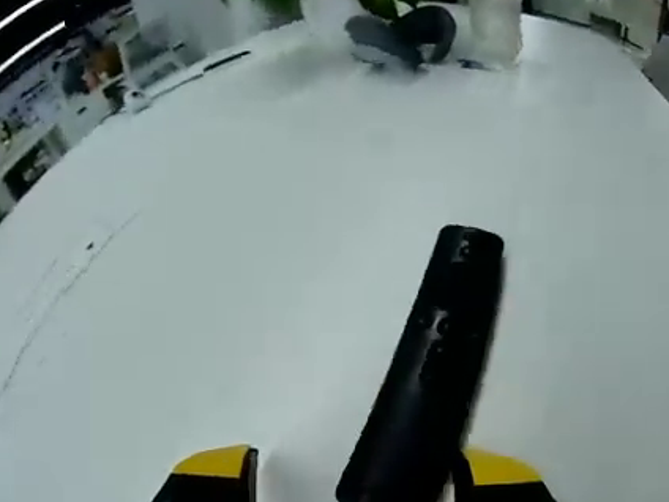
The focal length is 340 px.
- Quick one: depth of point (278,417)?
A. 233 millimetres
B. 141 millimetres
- B
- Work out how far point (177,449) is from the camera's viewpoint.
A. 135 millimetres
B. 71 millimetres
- A
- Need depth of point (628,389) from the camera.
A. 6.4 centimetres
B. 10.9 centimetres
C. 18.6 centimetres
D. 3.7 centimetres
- B
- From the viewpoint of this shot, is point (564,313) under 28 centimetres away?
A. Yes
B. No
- A
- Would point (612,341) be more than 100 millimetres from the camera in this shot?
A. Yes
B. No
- A
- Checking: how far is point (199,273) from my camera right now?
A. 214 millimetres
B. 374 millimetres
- A
